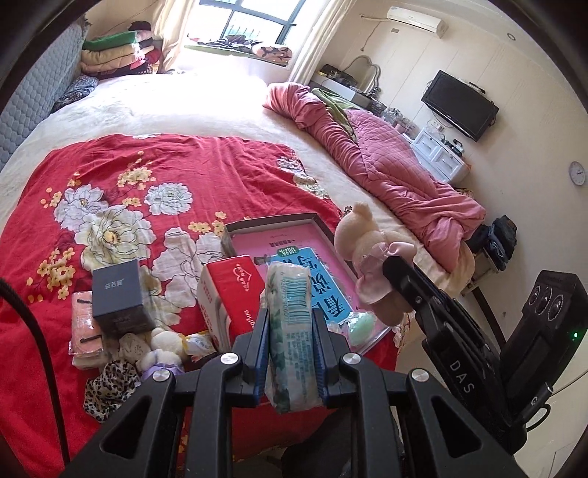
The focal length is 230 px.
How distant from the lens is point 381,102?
221.7cm

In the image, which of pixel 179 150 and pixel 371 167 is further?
pixel 371 167

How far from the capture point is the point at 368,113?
3.414 feet

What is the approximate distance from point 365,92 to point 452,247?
2.990m

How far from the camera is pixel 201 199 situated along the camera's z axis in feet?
1.445

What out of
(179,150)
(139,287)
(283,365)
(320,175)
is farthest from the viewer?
(320,175)

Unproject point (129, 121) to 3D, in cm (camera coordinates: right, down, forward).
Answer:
(-56.9, -47.5, 53.0)

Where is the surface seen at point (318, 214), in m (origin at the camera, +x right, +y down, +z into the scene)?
(0.067, -0.108, 0.557)

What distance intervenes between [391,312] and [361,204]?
0.293ft

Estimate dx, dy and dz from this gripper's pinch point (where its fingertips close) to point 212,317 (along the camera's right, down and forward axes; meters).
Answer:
(-0.095, 0.038, 0.125)

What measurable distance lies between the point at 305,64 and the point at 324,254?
298.6 cm

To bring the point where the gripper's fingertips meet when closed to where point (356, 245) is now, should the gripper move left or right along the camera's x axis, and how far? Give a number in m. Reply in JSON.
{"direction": "right", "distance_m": 0.053}

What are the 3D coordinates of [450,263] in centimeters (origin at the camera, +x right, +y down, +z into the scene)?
(58.6, 2.1, 68.4)

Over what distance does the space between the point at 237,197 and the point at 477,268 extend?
2.238 meters

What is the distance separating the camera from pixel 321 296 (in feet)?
1.340

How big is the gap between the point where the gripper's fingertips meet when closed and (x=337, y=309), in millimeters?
292

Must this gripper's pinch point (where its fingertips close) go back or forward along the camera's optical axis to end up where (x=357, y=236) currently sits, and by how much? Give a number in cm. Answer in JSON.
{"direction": "forward", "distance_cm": 4.8}

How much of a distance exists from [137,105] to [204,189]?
2.247 ft

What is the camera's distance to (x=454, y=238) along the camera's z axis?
0.690 m

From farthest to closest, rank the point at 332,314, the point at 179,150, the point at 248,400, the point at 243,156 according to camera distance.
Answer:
1. the point at 243,156
2. the point at 179,150
3. the point at 332,314
4. the point at 248,400

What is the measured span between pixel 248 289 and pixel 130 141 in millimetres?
551

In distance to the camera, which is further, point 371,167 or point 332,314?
point 371,167

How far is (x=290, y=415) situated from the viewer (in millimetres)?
264

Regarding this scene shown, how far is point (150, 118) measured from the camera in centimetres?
57.9

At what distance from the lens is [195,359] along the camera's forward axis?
0.778 ft

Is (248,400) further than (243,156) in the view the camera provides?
No

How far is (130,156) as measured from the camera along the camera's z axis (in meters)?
0.411
